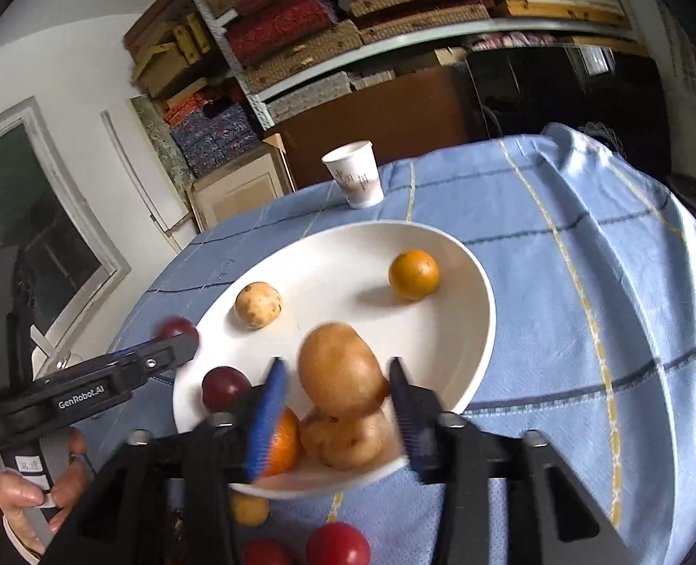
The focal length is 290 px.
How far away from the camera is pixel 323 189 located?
0.53 m

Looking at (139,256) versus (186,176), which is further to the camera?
(186,176)

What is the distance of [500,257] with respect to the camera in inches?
9.13

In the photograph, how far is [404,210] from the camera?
1.181ft

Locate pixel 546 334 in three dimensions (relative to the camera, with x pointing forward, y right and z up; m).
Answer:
(0.160, 0.133, -0.034)

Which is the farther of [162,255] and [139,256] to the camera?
[162,255]

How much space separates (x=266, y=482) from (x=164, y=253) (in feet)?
5.13

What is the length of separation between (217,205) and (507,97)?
143.8cm

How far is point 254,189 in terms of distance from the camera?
1299mm

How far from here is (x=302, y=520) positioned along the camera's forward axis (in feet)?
0.41

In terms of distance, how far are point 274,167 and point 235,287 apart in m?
1.09

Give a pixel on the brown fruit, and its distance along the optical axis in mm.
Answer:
(341, 377), 106 mm

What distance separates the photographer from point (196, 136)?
1327 millimetres

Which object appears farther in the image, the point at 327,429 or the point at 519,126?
the point at 519,126

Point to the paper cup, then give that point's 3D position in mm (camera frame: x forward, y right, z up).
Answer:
[355,173], at (378, 11, 149)

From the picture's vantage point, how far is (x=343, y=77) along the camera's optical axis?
1.02 meters

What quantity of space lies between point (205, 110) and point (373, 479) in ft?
5.75

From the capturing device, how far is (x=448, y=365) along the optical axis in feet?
0.53

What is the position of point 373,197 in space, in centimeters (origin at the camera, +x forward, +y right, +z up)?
(40.6, 3.7, 12.2)
